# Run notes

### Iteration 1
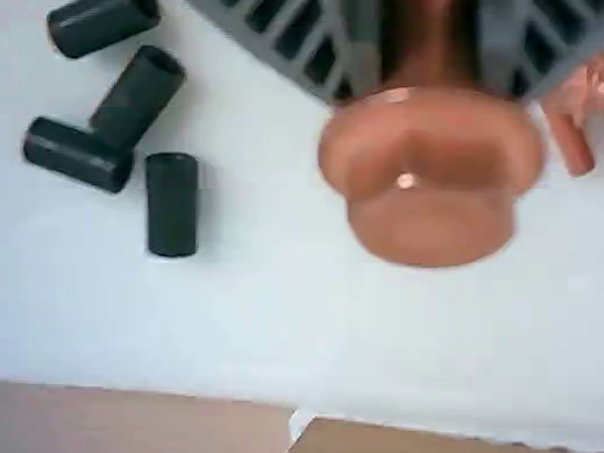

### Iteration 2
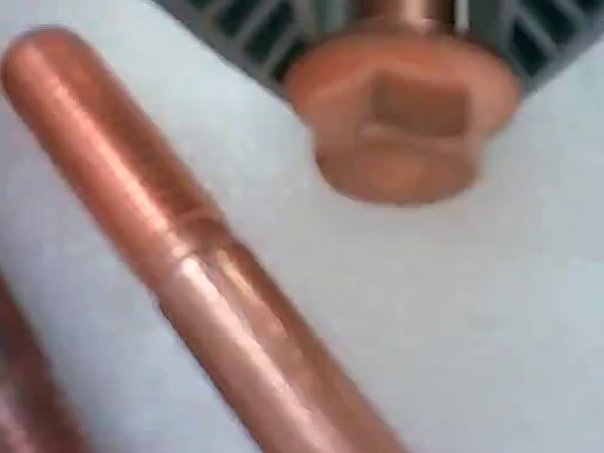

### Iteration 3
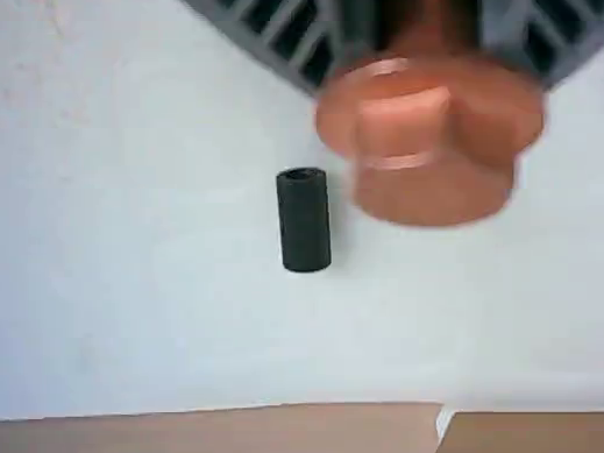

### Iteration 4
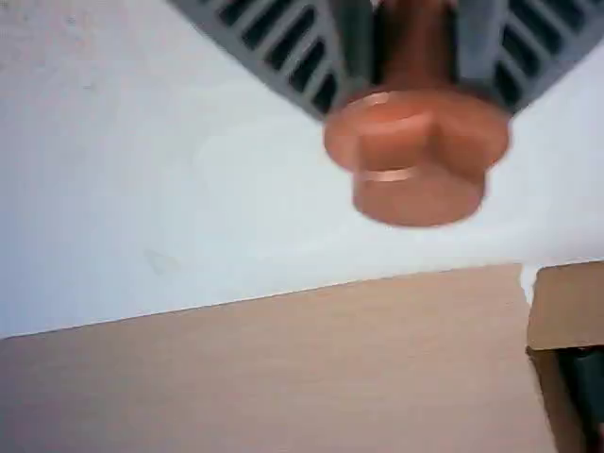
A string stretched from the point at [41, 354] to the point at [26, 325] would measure 0.018 metres.
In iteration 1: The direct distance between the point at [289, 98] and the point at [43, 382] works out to 0.230 metres.
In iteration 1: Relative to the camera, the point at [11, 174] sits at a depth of 0.319 metres.
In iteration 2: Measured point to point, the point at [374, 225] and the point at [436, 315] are 0.028 metres apart.
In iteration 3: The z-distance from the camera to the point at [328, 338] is 0.378 metres.
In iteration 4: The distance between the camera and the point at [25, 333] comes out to 0.222 metres.
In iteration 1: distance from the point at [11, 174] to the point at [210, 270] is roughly 0.137 metres
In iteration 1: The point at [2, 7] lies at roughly 0.329 metres from the camera.
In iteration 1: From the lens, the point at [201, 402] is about 0.327 metres away.
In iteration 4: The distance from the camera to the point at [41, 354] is 0.219 metres.
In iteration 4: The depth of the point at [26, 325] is 0.224 metres.
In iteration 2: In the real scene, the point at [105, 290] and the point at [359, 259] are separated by 0.059 metres, point to point.
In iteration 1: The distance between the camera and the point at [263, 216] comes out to 0.361 metres.
